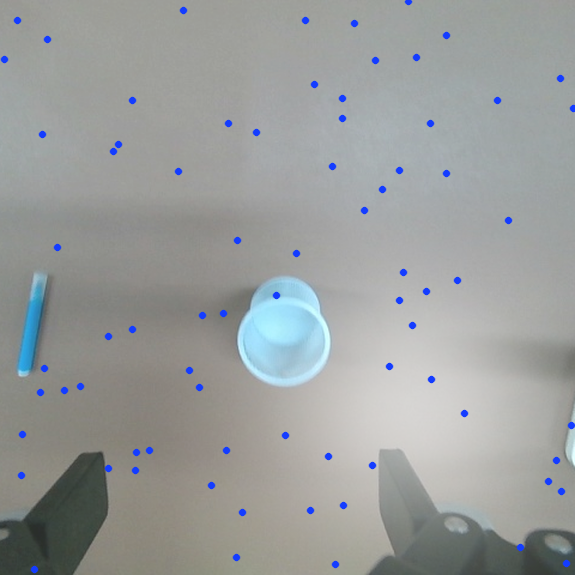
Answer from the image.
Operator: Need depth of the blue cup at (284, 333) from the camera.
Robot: Somewhere near 543mm.
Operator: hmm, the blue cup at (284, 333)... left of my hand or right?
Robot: Right for the blue cup at (284, 333).
